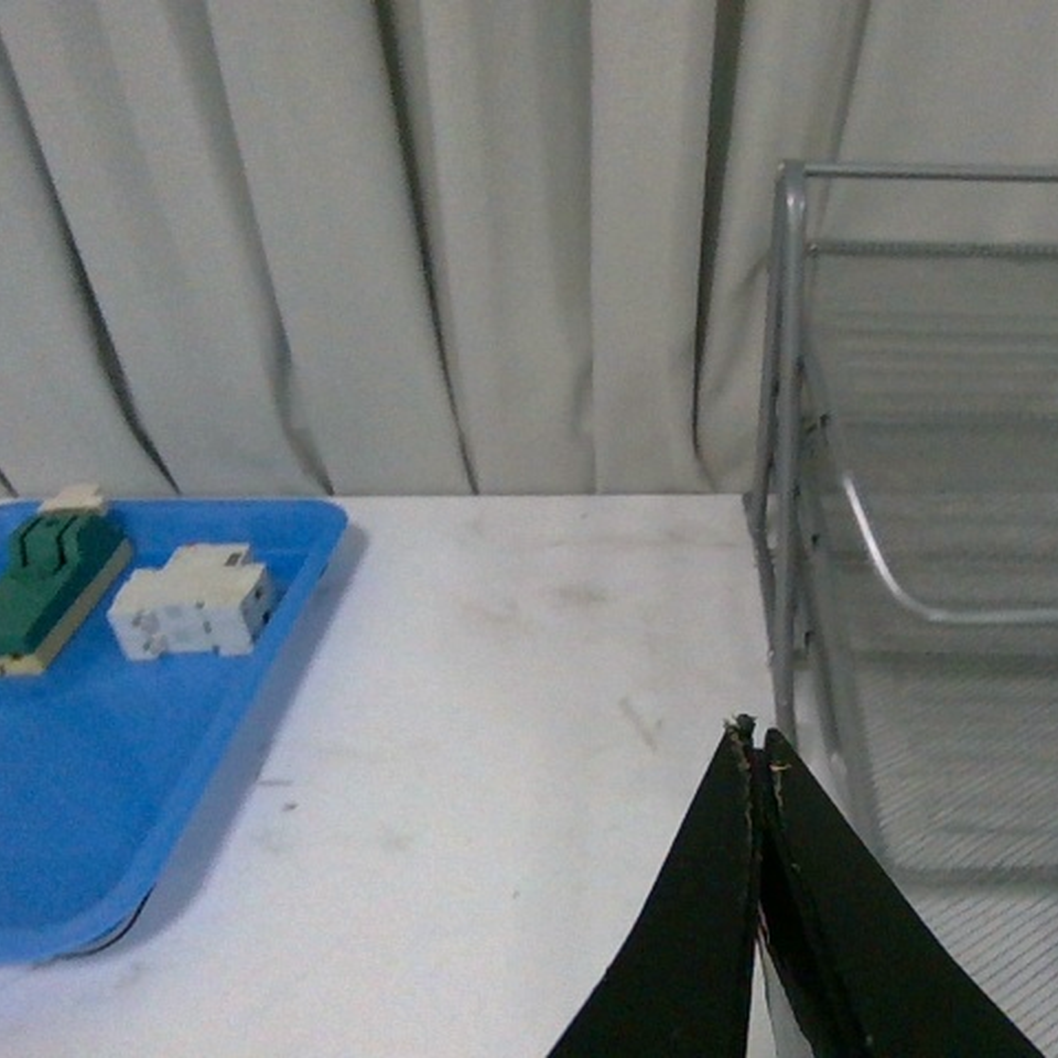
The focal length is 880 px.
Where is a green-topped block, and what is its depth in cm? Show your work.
Location: (42, 583)
Edge pixels: (7, 566), (81, 623)
Span in pixels = sqrt((81 - 7)^2 + (623 - 566)^2) = 93 px
True span ≈ 5.8 cm
Distance from the camera = focal length * true span / span in pixels = 880 * 5.8 / 93 = 54.9 cm
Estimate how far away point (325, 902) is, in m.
0.38
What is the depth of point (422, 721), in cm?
47.0
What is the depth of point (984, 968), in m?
0.34
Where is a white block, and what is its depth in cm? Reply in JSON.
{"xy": [188, 607], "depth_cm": 49.0}
